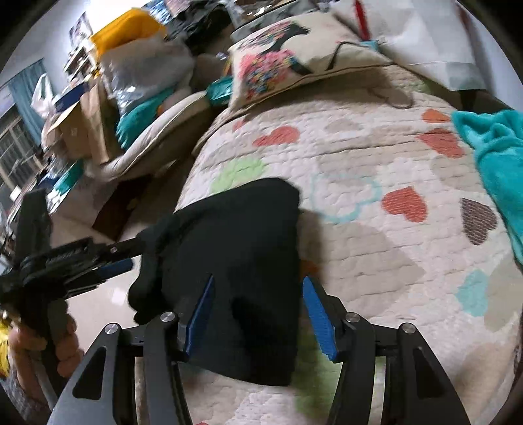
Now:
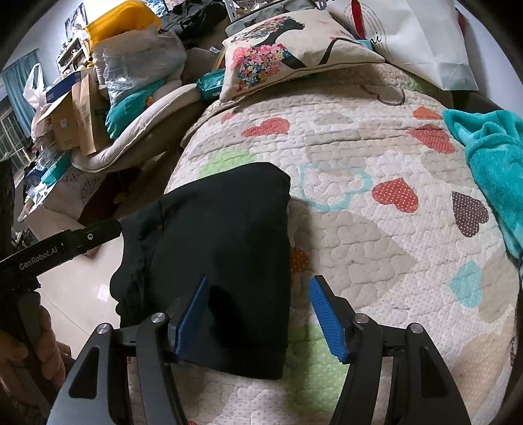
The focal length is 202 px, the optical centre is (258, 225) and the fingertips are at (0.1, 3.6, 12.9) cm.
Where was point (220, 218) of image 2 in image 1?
[234, 233]
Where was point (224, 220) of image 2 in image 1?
[238, 235]
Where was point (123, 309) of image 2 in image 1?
[143, 318]
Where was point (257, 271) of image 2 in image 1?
[269, 285]
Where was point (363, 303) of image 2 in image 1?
[371, 314]
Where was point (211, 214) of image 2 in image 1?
[226, 229]
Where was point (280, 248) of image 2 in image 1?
[289, 261]
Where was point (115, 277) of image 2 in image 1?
[133, 286]
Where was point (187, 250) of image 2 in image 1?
[203, 263]
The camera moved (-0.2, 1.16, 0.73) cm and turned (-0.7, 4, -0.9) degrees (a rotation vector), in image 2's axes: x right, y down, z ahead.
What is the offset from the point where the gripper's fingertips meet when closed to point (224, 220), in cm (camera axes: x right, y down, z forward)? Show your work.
In image 1: (238, 235)
Lens distortion: too large to triangulate
Depth ~ 16.1 cm
Right of the camera = (x - centre x) * depth / focal length = (224 - 258) * 16.1 / 202 = -2.7 cm
Down from the camera = (y - centre y) * depth / focal length = (220 - 225) * 16.1 / 202 = -0.4 cm
From the fingertips = (right, down, depth) - fingertips = (-2.7, -0.4, 16.1) - (0.1, 3.6, 12.9) = (-2.8, -4.0, 3.2) cm
Is that point where the fingertips would close? no
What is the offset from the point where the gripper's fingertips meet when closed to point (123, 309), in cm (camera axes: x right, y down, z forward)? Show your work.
In image 1: (143, 318)
Lens distortion: too large to triangulate
Depth ~ 14.8 cm
Right of the camera ~ -12.9 cm
Down from the camera ~ 8.1 cm
From the fingertips = (right, down, depth) - fingertips = (-12.9, 8.1, 14.8) - (0.1, 3.6, 12.9) = (-13.0, 4.5, 1.9) cm
Is that point where the fingertips would close? no
